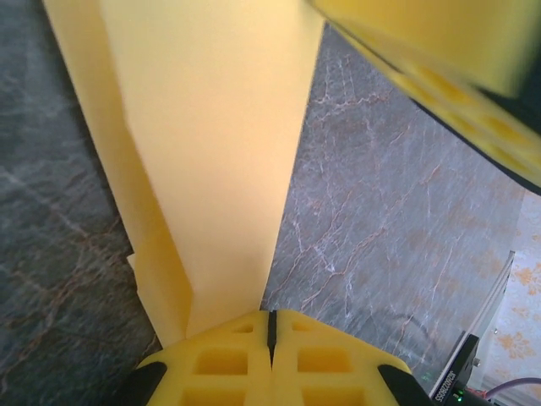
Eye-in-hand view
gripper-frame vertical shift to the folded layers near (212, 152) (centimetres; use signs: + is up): 5.2
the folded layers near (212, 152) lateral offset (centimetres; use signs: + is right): -1.2
